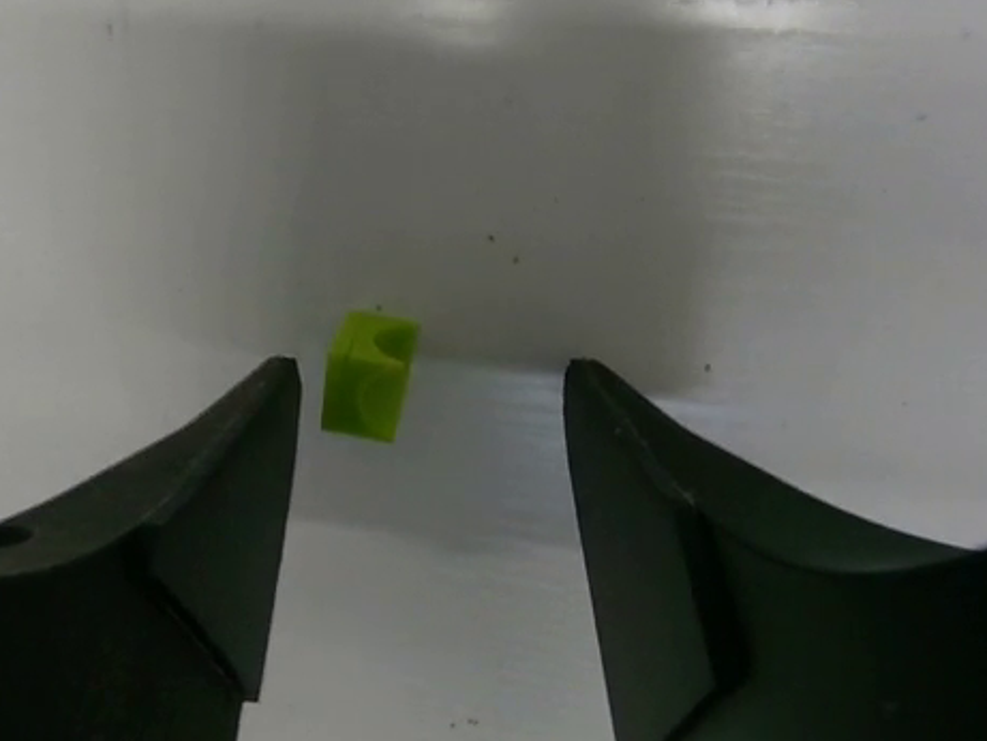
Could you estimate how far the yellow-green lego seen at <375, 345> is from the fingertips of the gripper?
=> 0.011 m
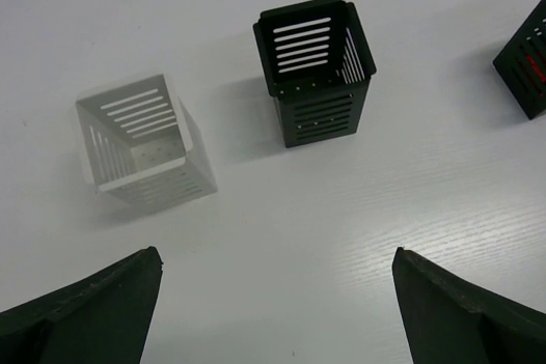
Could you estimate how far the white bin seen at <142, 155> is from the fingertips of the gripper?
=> 0.315 m
